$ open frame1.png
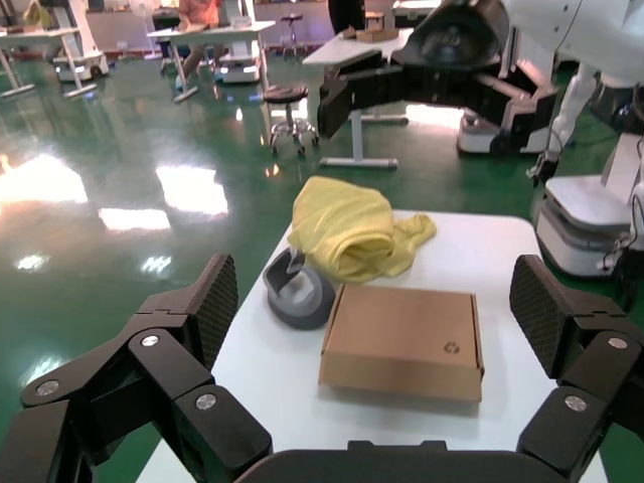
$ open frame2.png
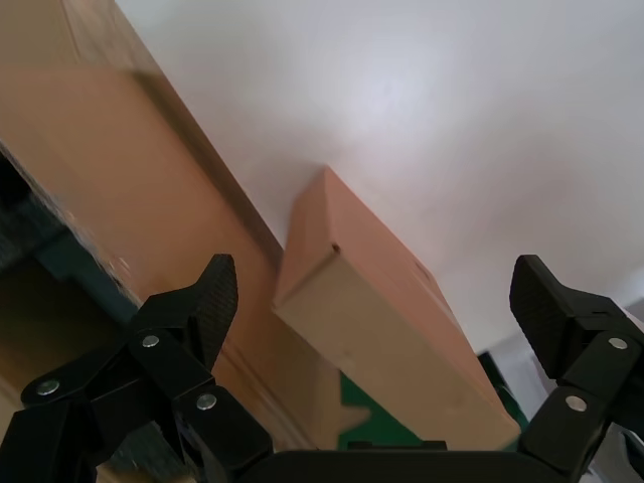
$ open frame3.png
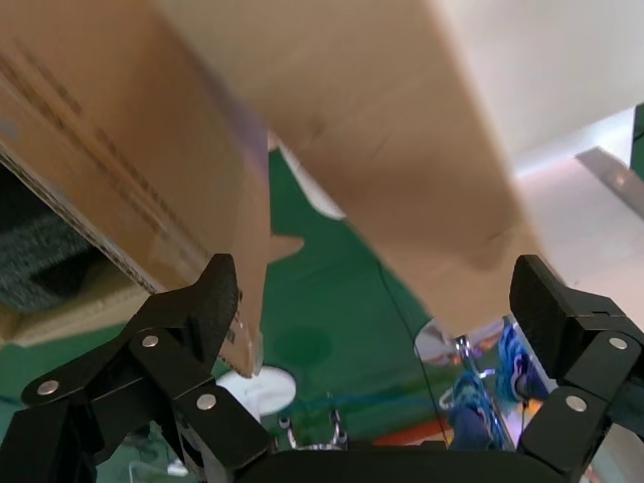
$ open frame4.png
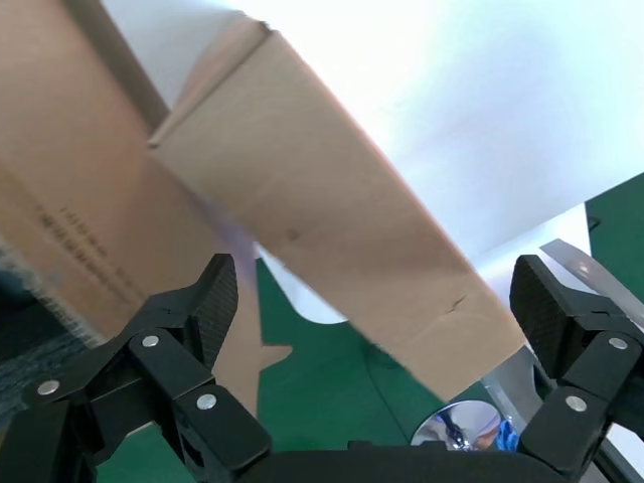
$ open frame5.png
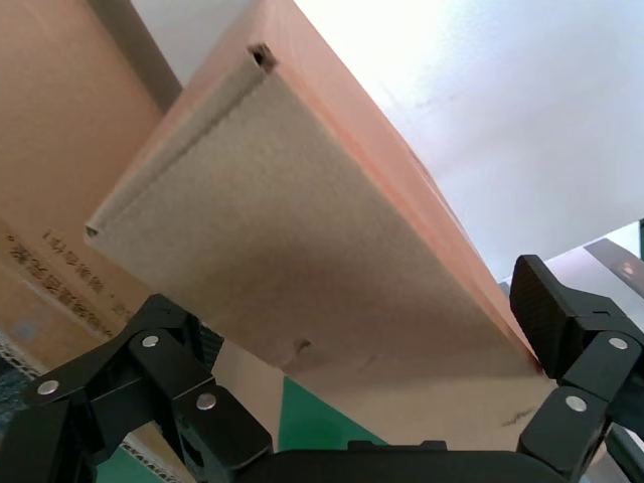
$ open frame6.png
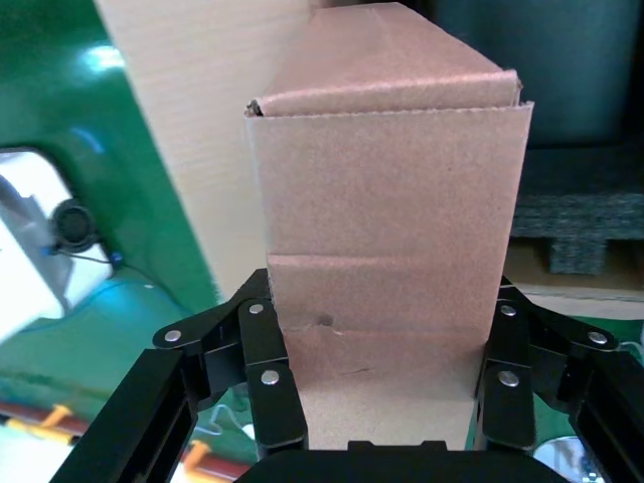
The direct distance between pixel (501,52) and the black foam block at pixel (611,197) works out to 0.145 m.
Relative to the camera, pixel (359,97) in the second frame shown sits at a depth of 0.397 m.
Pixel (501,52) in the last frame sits 0.352 m from the camera.
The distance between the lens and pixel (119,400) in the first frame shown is 0.102 m.
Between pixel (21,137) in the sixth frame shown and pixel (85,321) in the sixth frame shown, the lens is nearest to pixel (21,137) in the sixth frame shown.
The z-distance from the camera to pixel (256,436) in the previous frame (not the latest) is 0.079 m.
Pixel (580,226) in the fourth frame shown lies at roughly 0.950 m from the camera.
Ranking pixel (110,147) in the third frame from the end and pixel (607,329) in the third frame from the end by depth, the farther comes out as pixel (110,147) in the third frame from the end.
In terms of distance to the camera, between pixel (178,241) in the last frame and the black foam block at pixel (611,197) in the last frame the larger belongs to pixel (178,241) in the last frame.
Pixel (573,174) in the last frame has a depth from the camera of 0.346 m.
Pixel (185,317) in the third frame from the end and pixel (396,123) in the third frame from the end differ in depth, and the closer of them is pixel (185,317) in the third frame from the end.
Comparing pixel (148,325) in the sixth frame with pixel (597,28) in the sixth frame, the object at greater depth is pixel (148,325) in the sixth frame.
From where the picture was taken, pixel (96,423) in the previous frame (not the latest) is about 0.098 m away.
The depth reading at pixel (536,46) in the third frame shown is 0.339 m.
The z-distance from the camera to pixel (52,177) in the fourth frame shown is 0.213 m.
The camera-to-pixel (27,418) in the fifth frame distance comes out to 0.085 m.
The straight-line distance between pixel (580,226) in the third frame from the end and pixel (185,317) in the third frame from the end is 1.038 m.
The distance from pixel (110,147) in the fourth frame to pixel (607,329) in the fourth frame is 0.279 m.
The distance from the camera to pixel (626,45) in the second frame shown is 0.389 m.
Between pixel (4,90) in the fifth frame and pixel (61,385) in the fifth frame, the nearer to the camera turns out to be pixel (61,385) in the fifth frame.
